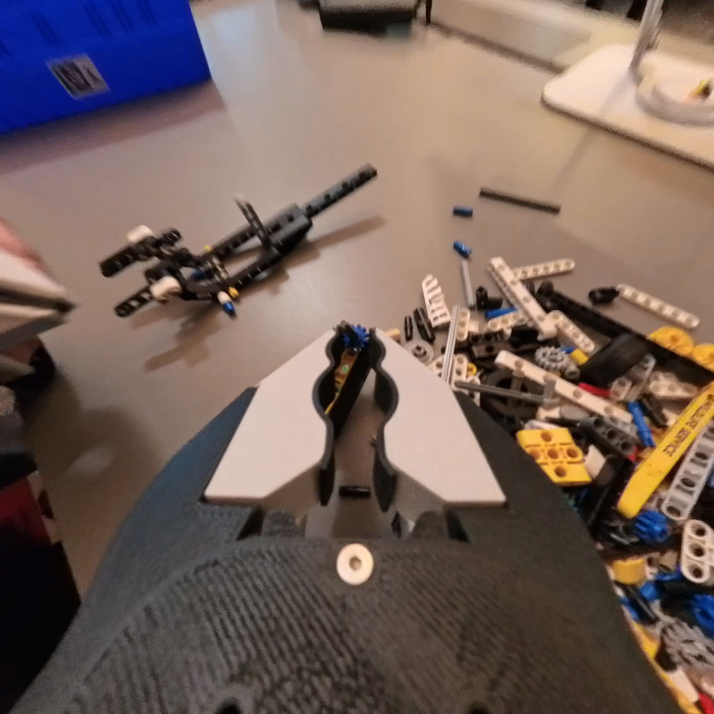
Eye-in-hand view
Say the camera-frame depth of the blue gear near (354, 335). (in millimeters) Approximately 138 millimeters.
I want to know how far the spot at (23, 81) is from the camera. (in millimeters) Approximately 304 millimeters.
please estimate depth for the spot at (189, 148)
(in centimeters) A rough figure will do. Approximately 30 centimeters.
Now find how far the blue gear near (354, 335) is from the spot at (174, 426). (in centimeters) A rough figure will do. Approximately 12 centimeters.
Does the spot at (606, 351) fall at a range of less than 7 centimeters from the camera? Nope.
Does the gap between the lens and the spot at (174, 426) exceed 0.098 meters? Yep.
